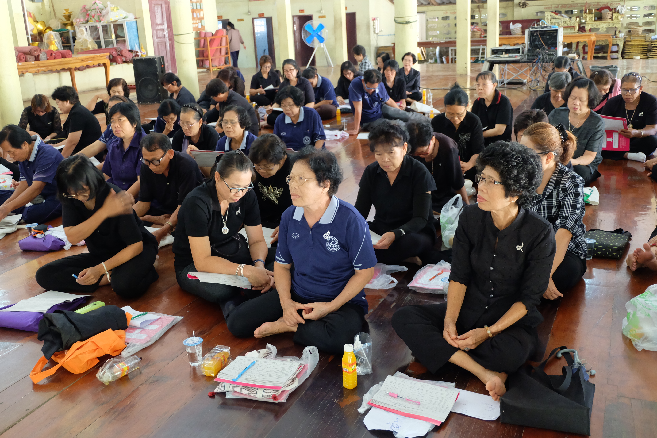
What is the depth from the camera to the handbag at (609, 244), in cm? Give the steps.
Edges: (584, 236), (627, 244)
Actual size across the view ≈ 24.8 cm
Size in pixels = √((627 − 584)² + (244 − 236)²) = 44 px
Focal length ≈ 660 px
Depth = focal length × actual size ÷ size in pixels = 660 × 24.8 ÷ 44 = 372.0 cm
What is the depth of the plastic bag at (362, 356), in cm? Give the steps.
Edges: (362, 332), (362, 375)
Actual size across the view ≈ 16.8 cm
Size in pixels = 375 − 332 = 43 px
Depth = focal length × actual size ÷ size in pixels = 660 × 16.8 ÷ 43 = 257.9 cm
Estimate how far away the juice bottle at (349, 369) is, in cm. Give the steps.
Edges: (348, 343), (350, 389)
Actual size across the view ≈ 17.4 cm
Size in pixels = √((350 − 348)² + (389 − 343)²) = 46 px
Depth = focal length × actual size ÷ size in pixels = 660 × 17.4 ÷ 46 = 249.7 cm
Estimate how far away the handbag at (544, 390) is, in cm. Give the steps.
Edges: (500, 398), (593, 398)
Actual size across the view ≈ 31.1 cm
Size in pixels = 593 − 500 = 93 px
Depth = focal length × actual size ÷ size in pixels = 660 × 31.1 ÷ 93 = 220.7 cm
